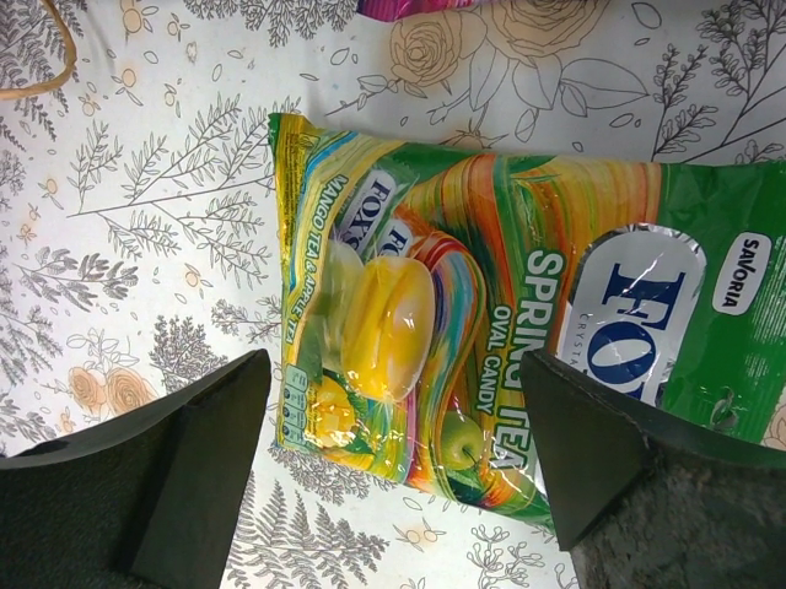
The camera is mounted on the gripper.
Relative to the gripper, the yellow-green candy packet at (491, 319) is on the right.
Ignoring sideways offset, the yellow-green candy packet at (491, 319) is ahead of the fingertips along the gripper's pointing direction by 0.4 inches.
